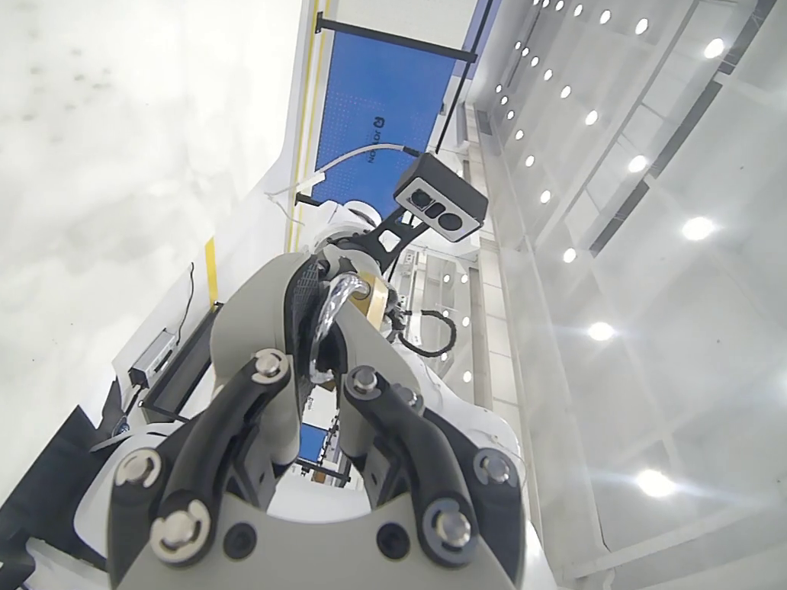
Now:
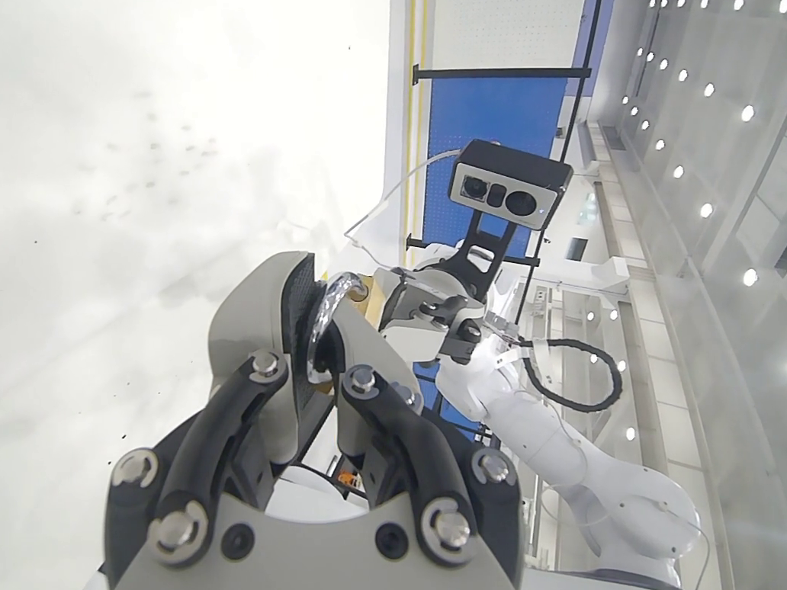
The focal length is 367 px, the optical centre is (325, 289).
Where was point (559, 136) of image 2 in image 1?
[442, 112]
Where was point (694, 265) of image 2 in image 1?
[529, 242]
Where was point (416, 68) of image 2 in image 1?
[320, 15]
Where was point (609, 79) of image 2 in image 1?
[489, 66]
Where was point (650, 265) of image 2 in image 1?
[496, 238]
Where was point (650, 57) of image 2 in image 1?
[525, 52]
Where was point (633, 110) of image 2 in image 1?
[503, 99]
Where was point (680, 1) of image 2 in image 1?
[559, 4]
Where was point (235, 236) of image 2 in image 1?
[127, 184]
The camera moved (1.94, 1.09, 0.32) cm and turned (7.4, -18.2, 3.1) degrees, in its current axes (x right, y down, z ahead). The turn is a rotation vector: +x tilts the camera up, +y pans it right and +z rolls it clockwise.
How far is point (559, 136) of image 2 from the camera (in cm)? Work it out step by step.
In image 1: (442, 112)
Lens distortion: small
With the camera's turn undone = (442, 112) rotated by (-7.4, 18.2, -3.1) degrees = (568, 134)
Parallax in x = 568 - 559 = 9 px, too small to triangulate
Estimated depth ~ 231.8 cm
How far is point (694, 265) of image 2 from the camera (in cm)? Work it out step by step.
In image 1: (529, 242)
Lens distortion: too large to triangulate
Estimated depth ~ 404.6 cm
